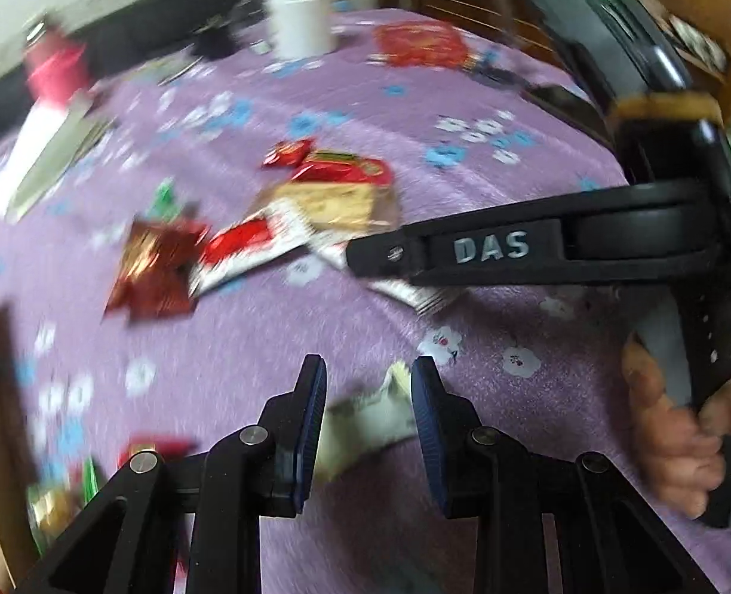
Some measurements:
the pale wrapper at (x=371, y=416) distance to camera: 14.8 centimeters
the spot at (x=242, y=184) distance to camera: 23.8 centimeters
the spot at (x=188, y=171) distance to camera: 24.8 centimeters
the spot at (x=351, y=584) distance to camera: 10.6 centimeters
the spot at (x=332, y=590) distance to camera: 10.4 centimeters
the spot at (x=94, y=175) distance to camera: 25.7 centimeters
